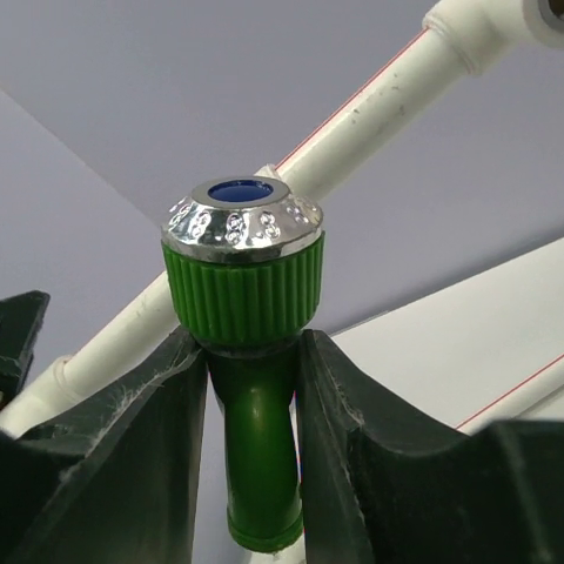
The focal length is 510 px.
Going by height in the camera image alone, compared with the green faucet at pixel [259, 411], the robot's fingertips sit higher.
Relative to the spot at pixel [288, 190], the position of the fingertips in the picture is lower.
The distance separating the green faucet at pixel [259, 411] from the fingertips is 3 centimetres.
